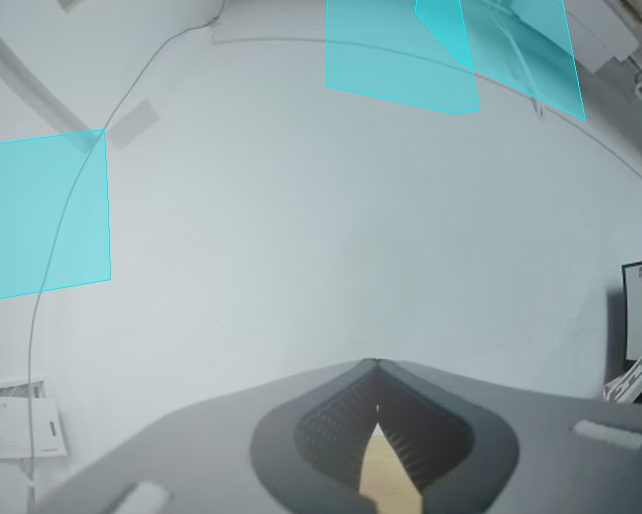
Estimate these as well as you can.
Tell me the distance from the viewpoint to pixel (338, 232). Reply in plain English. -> It's 0.569 m away.
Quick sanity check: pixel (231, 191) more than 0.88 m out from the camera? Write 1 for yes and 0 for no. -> 0
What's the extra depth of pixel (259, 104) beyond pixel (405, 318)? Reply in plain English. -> Pixel (259, 104) is farther by 0.156 m.
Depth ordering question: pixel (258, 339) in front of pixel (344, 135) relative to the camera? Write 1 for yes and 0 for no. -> 1
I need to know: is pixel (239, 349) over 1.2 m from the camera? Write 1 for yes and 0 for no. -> 0
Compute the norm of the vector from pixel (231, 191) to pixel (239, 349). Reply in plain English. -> My estimate is 0.419 m.
